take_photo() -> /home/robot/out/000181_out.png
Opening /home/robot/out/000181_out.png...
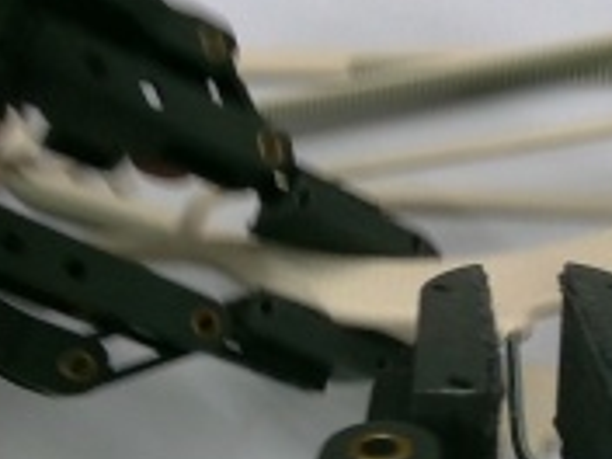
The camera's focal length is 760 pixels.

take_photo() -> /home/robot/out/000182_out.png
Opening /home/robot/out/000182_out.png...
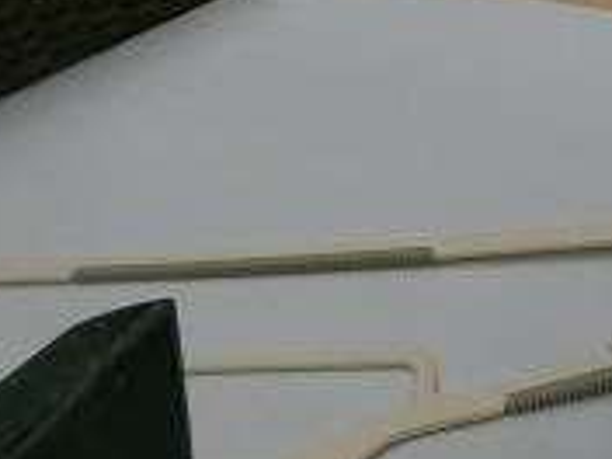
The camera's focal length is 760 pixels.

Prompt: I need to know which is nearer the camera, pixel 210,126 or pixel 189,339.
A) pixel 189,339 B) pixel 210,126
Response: A) pixel 189,339

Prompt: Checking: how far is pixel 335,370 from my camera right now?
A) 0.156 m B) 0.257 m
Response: B) 0.257 m

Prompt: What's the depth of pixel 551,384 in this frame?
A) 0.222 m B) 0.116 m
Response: A) 0.222 m

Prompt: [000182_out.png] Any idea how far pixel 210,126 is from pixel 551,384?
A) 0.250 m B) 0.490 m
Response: A) 0.250 m

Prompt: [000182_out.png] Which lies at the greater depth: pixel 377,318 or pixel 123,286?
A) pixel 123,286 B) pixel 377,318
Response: A) pixel 123,286

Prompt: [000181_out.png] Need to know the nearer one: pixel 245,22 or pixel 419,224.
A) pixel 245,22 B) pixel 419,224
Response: B) pixel 419,224

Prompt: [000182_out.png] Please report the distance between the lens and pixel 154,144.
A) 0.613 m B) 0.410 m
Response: B) 0.410 m

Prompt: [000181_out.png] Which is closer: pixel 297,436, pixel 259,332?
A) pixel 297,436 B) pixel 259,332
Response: B) pixel 259,332

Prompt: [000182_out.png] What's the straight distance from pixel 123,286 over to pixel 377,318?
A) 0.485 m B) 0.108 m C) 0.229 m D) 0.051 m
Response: B) 0.108 m

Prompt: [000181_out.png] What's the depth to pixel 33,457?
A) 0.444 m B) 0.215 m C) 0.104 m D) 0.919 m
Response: B) 0.215 m

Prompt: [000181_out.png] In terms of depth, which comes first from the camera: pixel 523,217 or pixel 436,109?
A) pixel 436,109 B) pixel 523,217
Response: B) pixel 523,217

